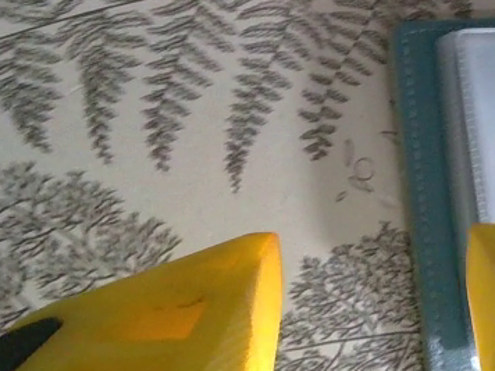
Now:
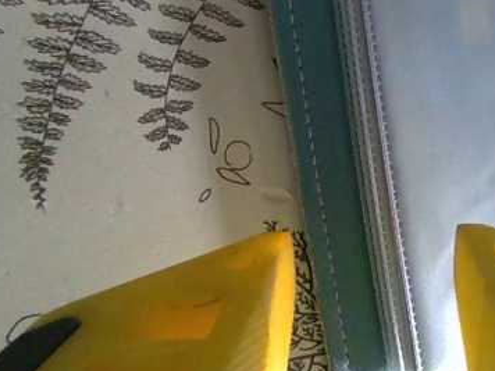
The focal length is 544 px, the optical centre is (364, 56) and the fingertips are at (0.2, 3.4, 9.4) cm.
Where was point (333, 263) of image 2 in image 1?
[429, 257]
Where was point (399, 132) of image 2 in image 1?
[480, 161]
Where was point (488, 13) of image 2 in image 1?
out of view
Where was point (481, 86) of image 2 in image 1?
out of view
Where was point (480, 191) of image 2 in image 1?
out of view
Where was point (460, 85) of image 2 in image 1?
out of view
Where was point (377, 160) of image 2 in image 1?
[463, 180]
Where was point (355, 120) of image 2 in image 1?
[449, 148]
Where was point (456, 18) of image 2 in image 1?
out of view
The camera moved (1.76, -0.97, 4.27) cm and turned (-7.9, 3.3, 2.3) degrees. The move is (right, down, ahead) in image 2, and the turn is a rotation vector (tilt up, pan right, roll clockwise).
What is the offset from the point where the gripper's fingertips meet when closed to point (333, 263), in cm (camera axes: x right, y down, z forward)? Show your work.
Match in image 1: (429, 257)
Lens distortion: small
With the camera's turn undone = (429, 257) rotated by (7.9, -3.3, -2.3) degrees = (402, 173)
Disparity in y = 173 - 263 = -90 px
Pixels from centre = 173 - 56 = 117 px
Depth = (focal length * move down - pixels from centre * move ahead) / disparity = (544 * (-0.97) - 117 * 4.27) / (-90) = (-527.68 - 499.59) / (-90) = -1027.27 / (-90) = 11.4 cm
Right of the camera = (x - centre x) * depth / focal length = (333 - 364) * 11.4 / 544 = -0.6 cm
Down from the camera = (y - centre y) * depth / focal length = (263 - 56) * 11.4 / 544 = 4.3 cm
From the fingertips = (right, down, depth) - fingertips = (-0.6, 4.3, 11.4) - (0.2, 3.4, 9.4) = (-0.8, 0.9, 2.0) cm
Between the fingers? maybe
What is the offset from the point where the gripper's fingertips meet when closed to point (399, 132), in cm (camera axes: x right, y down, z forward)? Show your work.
Match in image 1: (480, 161)
Lens distortion: small
With the camera's turn undone = (480, 161) rotated by (7.9, -3.3, -2.3) degrees = (448, 80)
Disparity in y = 80 - 132 = -52 px
Pixels from centre = 80 - 56 = 24 px
Depth = (focal length * move down - pixels from centre * move ahead) / disparity = (544 * (-0.97) - 24 * 4.27) / (-52) = (-527.68 - 102.48) / (-52) = -630.16 / (-52) = 12.1 cm
Right of the camera = (x - centre x) * depth / focal length = (399 - 364) * 12.1 / 544 = 0.8 cm
Down from the camera = (y - centre y) * depth / focal length = (132 - 56) * 12.1 / 544 = 1.7 cm
From the fingertips = (right, down, depth) - fingertips = (0.8, 1.7, 12.1) - (0.2, 3.4, 9.4) = (0.6, -1.7, 2.7) cm
Between the fingers? no
